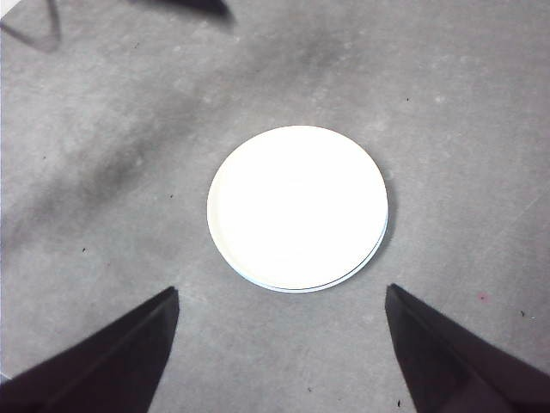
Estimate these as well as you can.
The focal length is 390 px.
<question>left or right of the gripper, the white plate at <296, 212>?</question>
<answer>Right, no doubt.</answer>
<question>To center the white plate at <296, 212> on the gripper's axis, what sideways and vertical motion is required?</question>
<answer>It's 2 centimeters right and 10 centimeters down.</answer>
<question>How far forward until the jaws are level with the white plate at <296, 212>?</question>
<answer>Something like 32 centimeters.</answer>
